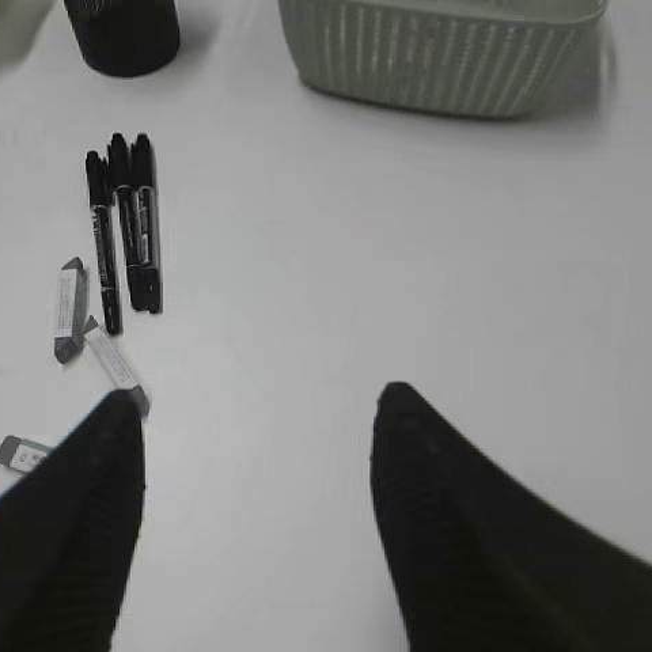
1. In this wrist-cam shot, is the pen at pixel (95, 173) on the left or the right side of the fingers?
Left!
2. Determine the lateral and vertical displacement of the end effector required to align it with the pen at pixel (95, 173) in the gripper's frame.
Left 9.9 cm; down 2.9 cm.
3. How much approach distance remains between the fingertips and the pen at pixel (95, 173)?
Roughly 32.6 cm.
